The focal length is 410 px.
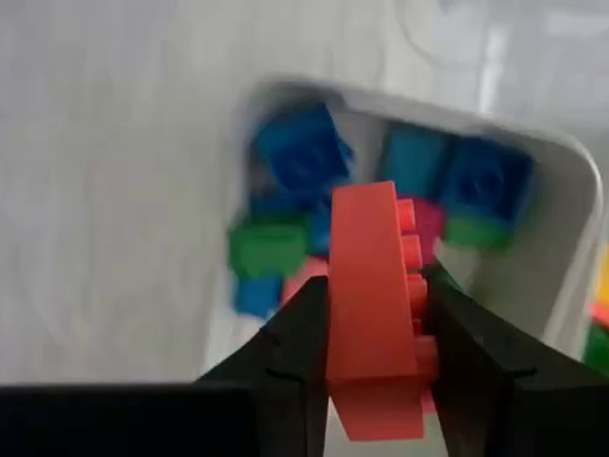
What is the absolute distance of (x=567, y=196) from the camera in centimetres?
15.4

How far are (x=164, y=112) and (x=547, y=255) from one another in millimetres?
205

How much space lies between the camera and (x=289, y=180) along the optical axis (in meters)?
0.182

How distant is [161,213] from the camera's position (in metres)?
0.246

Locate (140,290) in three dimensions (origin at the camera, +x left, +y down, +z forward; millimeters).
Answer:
(100, 38, 259)

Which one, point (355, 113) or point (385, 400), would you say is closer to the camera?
point (385, 400)

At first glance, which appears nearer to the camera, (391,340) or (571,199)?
(391,340)

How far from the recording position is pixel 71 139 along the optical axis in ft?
0.799

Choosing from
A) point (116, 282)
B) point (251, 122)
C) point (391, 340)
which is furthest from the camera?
point (116, 282)

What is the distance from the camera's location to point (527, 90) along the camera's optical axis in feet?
0.681

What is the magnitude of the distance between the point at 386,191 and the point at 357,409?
2.23 inches

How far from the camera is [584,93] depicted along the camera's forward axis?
0.204 metres

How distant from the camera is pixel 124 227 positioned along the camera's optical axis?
251 millimetres

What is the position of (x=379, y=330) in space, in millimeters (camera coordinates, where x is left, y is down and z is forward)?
(-16, 22, 87)

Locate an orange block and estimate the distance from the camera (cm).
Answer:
[369,254], 10.1 cm

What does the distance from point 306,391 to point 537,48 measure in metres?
0.217

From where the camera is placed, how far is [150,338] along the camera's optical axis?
265mm
